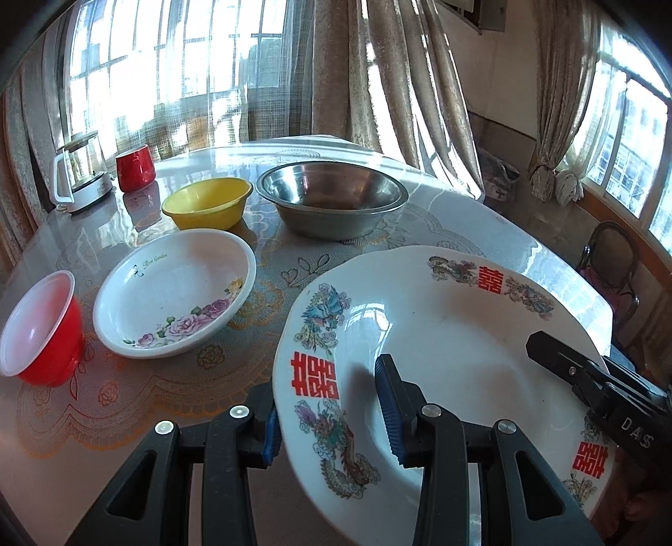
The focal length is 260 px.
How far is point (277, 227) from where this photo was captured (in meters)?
0.293

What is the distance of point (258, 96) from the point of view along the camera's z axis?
0.783 metres

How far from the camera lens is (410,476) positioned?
0.087m

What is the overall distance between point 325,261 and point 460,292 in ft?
0.438

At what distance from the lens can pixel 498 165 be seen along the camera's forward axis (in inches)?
59.22

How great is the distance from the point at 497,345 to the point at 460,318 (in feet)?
0.107

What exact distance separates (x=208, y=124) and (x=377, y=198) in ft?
2.812

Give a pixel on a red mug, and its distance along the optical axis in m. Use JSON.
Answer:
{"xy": [135, 168], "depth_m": 0.350}

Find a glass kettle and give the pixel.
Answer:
(82, 172)

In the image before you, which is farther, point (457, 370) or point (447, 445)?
point (457, 370)

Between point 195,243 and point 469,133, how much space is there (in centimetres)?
140.8

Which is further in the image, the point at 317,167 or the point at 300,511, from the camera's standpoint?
the point at 317,167

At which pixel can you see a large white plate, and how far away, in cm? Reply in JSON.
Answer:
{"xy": [441, 336], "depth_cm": 14.9}

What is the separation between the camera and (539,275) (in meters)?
0.280

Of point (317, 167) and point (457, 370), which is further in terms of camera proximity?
point (317, 167)

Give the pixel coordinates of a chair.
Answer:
[609, 269]

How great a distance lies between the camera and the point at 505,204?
164.6 cm

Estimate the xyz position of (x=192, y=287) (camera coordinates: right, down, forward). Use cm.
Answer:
(-12.4, -0.5, 20.2)

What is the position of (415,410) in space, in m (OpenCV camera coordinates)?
(0.027, 0.038, 0.075)

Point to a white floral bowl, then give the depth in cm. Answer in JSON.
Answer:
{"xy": [177, 294], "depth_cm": 19.5}

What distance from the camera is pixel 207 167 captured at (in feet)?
1.553

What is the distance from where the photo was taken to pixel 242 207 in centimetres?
27.3
